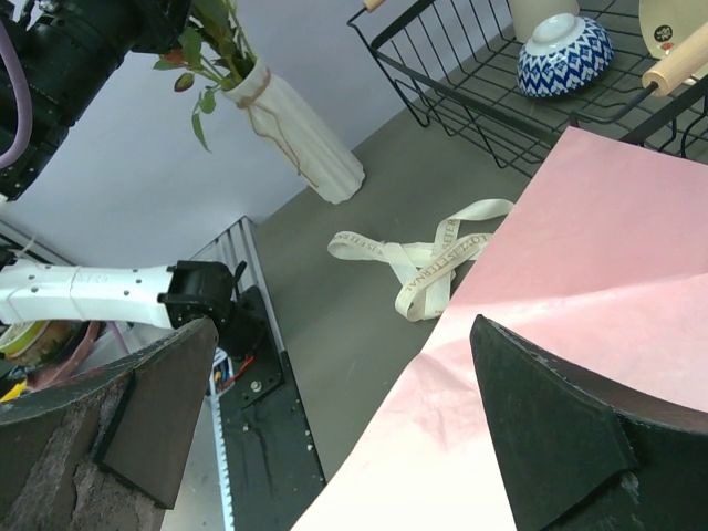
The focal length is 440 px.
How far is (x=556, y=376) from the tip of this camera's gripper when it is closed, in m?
0.07

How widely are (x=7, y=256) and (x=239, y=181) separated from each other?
1.232ft

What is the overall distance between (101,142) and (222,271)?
1.108 feet

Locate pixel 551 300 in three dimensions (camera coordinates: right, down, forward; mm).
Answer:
(185, 29, 403)

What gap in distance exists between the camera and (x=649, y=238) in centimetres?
33.8

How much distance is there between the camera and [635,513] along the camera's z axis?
6.8 cm

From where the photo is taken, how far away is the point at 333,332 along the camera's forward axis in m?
0.55

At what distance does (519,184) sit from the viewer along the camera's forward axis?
1.695 feet

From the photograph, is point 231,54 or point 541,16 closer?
point 231,54

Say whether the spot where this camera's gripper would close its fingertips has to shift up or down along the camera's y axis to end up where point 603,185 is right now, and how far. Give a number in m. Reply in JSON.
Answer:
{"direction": "up", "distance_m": 0.081}

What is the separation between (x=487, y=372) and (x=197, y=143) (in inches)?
28.10

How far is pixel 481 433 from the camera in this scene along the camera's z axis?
0.38 meters

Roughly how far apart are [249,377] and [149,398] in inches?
19.36

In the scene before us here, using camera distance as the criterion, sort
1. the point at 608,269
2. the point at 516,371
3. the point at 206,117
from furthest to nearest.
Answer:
the point at 206,117 > the point at 608,269 > the point at 516,371

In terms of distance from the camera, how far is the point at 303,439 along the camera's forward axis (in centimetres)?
47.6

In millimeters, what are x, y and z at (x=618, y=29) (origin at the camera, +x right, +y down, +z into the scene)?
(338, -306, 546)

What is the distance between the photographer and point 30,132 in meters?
0.33

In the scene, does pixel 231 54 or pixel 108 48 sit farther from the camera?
pixel 231 54

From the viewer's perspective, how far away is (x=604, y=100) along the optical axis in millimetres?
499

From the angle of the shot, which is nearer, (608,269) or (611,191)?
(611,191)

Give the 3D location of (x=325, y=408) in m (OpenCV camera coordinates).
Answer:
(-0.031, 0.157, 0.487)

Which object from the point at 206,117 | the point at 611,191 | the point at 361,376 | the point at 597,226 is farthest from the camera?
the point at 206,117

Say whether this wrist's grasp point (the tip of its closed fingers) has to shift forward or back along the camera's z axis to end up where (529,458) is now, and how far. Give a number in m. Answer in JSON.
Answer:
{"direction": "back", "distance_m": 0.046}

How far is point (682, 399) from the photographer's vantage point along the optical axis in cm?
31.8

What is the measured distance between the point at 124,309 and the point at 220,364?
0.17 metres

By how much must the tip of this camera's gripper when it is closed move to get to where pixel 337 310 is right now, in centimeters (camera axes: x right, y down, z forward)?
(-1.7, 3.3, 41.4)

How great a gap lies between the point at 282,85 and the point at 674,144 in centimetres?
45.3
